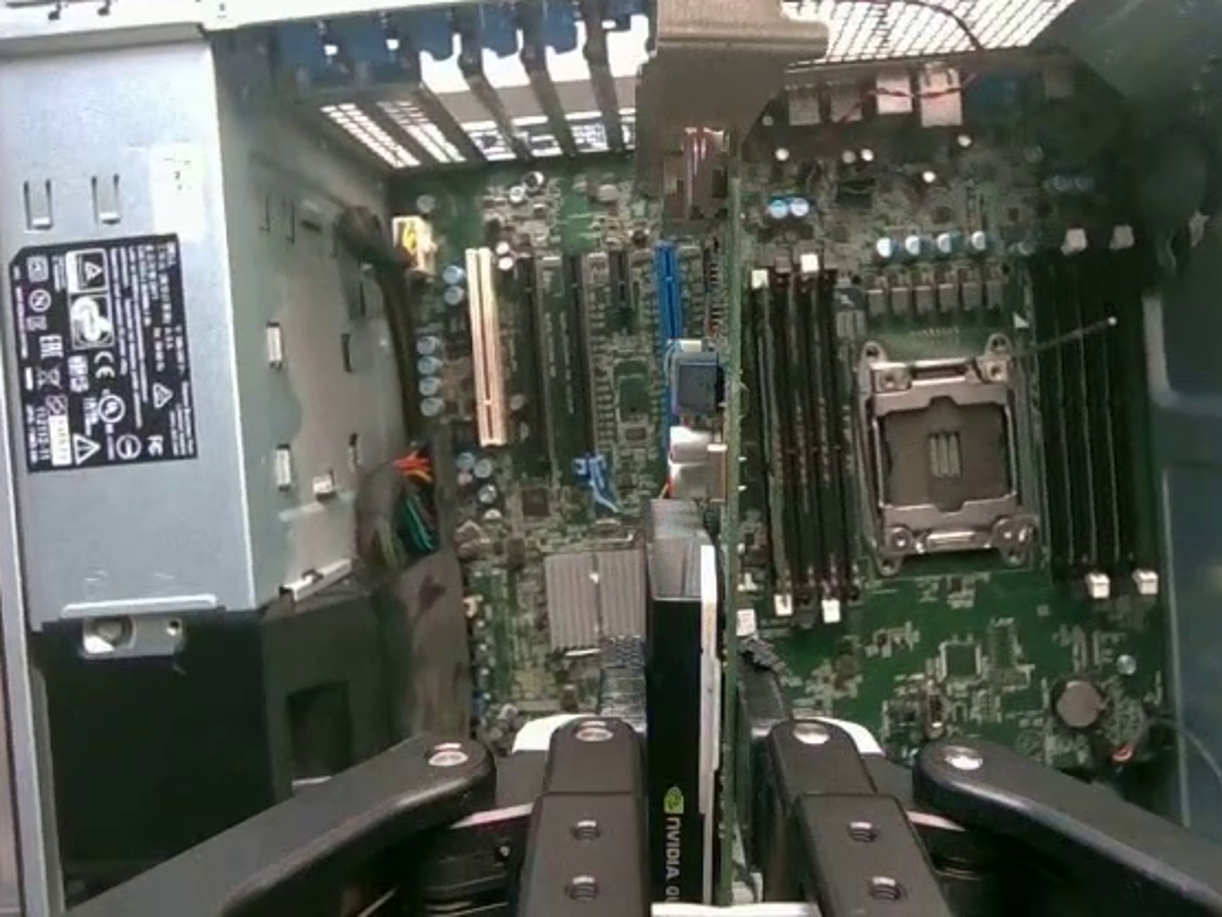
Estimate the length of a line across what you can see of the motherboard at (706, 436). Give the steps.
Physical size ~ 30.8 cm
Endpoints: (448, 451), (1143, 412)
Apparent size = sqrt((1143 - 448)**2 + (451 - 412)**2) = 696 px
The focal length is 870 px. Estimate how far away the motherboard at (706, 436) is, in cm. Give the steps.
Depth = focal length * physical size / apparent size = 870 * 30.8 / 696 = 38.5 cm
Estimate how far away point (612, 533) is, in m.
0.385
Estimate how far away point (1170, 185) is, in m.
0.347
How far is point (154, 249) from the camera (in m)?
0.244
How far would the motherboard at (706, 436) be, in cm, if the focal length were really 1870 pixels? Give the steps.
Depth = focal length * physical size / apparent size = 1870 * 30.8 / 696 = 82.8 cm
